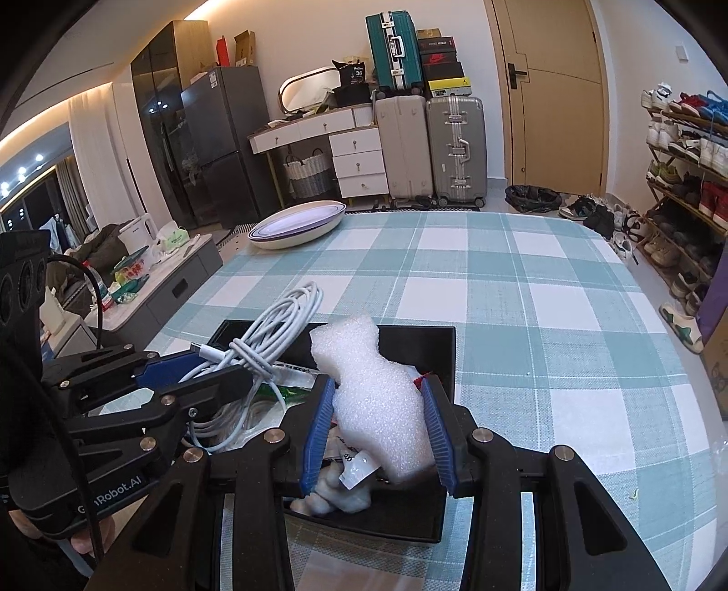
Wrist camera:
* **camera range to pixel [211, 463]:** 2.6 inches.
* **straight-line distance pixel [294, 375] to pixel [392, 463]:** 3.2 inches.
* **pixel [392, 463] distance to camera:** 4.1 inches.
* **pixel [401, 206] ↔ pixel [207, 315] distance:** 65.0 inches.
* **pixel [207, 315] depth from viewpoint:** 13.7 inches.
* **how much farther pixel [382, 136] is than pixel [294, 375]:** 52.4 inches.
